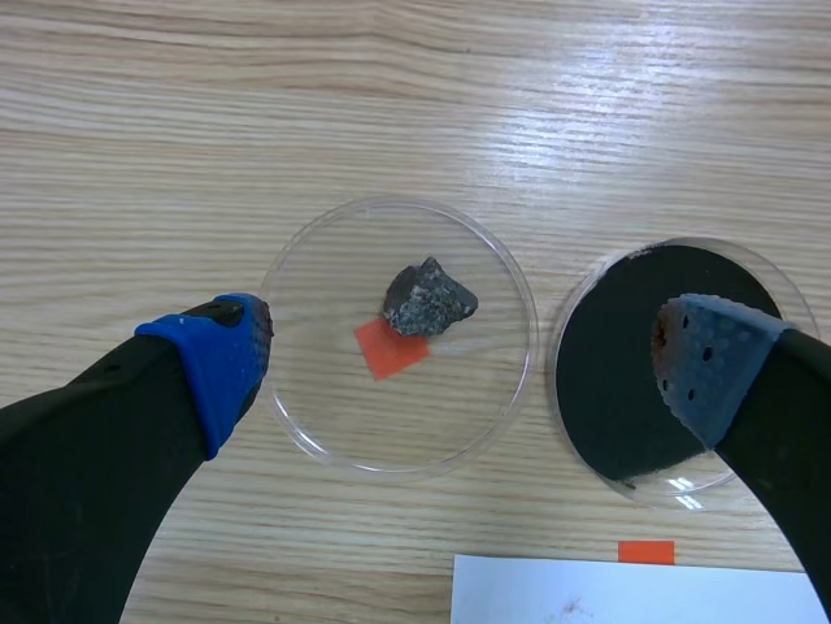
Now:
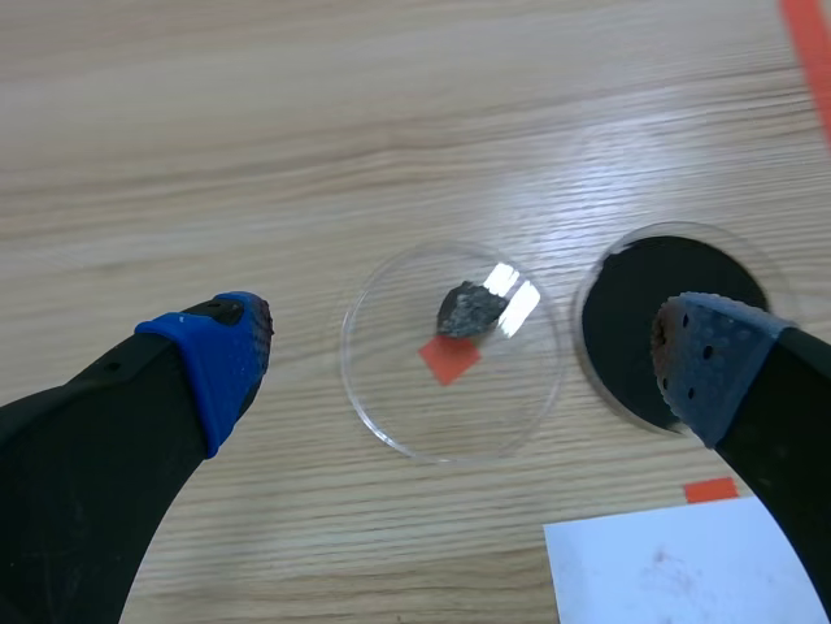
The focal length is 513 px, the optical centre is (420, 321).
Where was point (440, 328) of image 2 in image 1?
[386, 313]
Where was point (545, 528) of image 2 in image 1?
[457, 558]
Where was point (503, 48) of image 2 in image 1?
out of view
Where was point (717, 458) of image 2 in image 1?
[665, 520]
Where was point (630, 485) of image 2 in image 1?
[561, 531]
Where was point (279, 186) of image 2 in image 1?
[208, 61]
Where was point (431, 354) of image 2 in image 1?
[370, 338]
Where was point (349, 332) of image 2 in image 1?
[272, 288]
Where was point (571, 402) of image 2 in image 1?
[523, 428]
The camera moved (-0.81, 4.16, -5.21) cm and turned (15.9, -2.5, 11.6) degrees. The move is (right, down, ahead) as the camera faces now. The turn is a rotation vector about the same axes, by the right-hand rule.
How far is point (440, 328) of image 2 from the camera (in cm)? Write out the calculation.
Same point in image 1: (386, 313)
Lens distortion: small
With the camera's turn undone = (386, 313) rotated by (-15.9, 2.5, -11.6) degrees = (421, 462)
Disparity in y = 462 - 328 = 134 px
Pixels from centre = 462 - 321 = 141 px
Depth = (focal length * move down - pixels from centre * move ahead) / disparity = (513 * 4.16 - 141 * (-5.21)) / 134 = (2134.08 - (-734.61)) / 134 = 2868.69 / 134 = 21.4 cm
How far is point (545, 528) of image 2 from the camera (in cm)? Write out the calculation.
Same point in image 1: (457, 558)
Lens distortion: small
With the camera's turn undone = (457, 558) rotated by (-15.9, 2.5, -11.6) degrees = (562, 745)
Disparity in y = 745 - 528 = 217 px
Pixels from centre = 745 - 321 = 424 px
Depth = (focal length * move down - pixels from centre * move ahead) / disparity = (513 * 4.16 - 424 * (-5.21)) / 217 = (2134.08 - (-2209.04)) / 217 = 4343.12 / 217 = 20.0 cm
